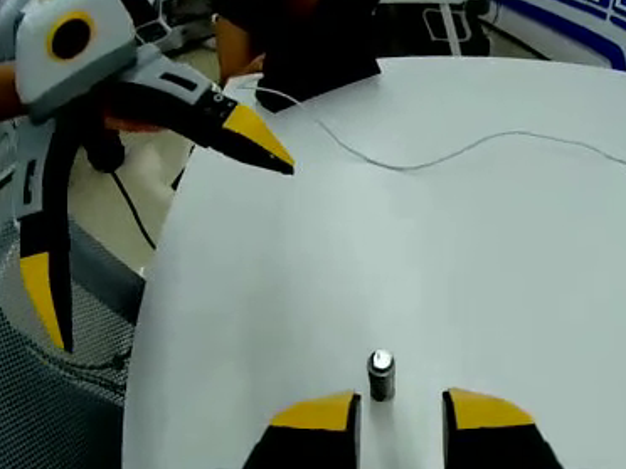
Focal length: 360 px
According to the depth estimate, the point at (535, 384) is 19.7 cm from the camera.
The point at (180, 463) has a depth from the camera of 20.2 cm.
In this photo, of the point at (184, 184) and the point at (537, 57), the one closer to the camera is the point at (184, 184).
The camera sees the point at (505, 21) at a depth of 309.5 cm.
